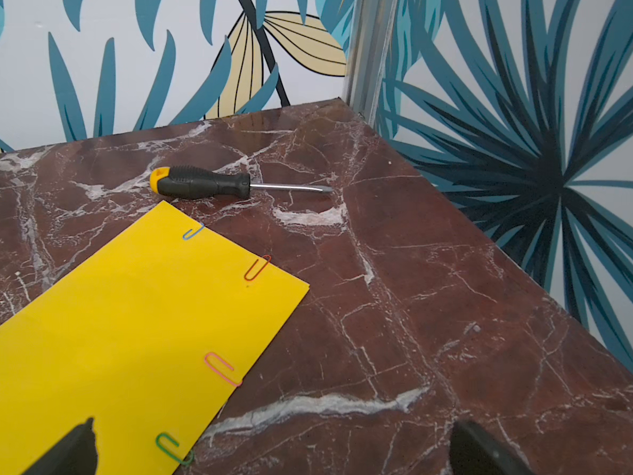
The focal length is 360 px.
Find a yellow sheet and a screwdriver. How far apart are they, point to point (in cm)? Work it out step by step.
Yellow sheet: pixel (80, 364), depth ≈ 21.8 cm
Screwdriver: pixel (207, 182), depth ≈ 31.4 cm
Gap in the image plane ≈ 13.1 cm
Depth gap = 31.4 - 21.8 = 9.6 cm
Distance = sqrt(gap in the image plane^2 + depth gap^2) = sqrt(13.1^2 + 9.6^2) = 16.2 cm
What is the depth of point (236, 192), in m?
0.32
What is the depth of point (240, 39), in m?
0.41
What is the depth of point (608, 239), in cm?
25.1
